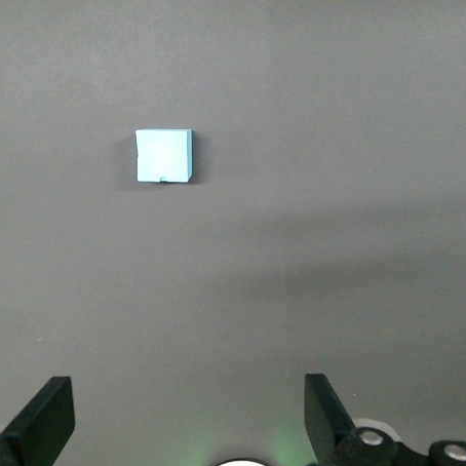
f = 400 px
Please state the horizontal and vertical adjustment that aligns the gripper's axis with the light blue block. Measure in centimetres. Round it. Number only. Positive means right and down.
(-5, -16)

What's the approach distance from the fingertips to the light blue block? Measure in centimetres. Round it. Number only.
33

